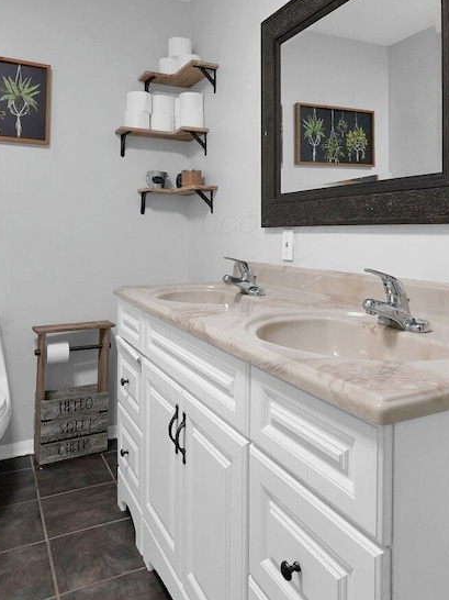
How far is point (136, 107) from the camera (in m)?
2.623
